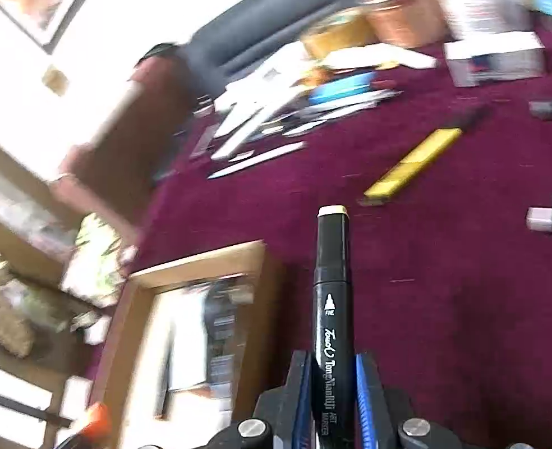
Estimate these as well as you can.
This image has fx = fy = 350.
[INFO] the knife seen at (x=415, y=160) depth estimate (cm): 25.0
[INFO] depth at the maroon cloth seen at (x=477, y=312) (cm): 16.3
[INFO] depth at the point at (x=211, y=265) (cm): 30.5
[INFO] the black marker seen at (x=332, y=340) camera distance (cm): 11.3
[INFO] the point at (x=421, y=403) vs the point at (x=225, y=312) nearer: point at (x=421, y=403)
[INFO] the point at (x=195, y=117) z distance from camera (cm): 157.4
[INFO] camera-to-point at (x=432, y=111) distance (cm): 28.2
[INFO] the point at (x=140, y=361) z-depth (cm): 34.3
